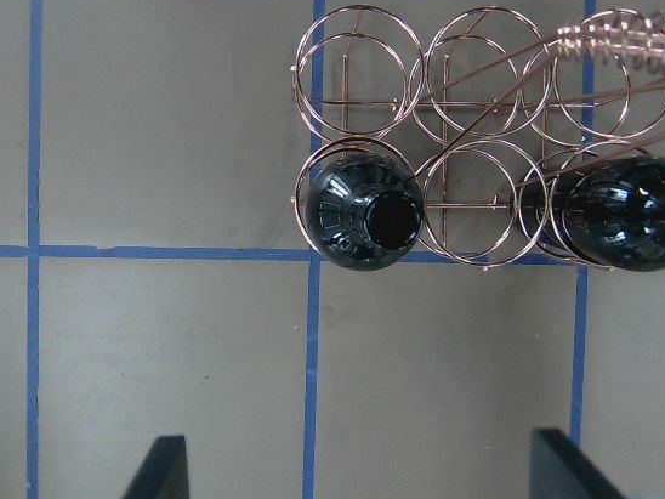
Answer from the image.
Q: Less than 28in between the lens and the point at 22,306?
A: Yes
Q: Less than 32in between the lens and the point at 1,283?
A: Yes
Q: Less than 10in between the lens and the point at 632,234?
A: No
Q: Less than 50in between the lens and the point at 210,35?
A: Yes
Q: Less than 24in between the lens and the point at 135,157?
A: Yes
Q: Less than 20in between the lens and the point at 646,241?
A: Yes
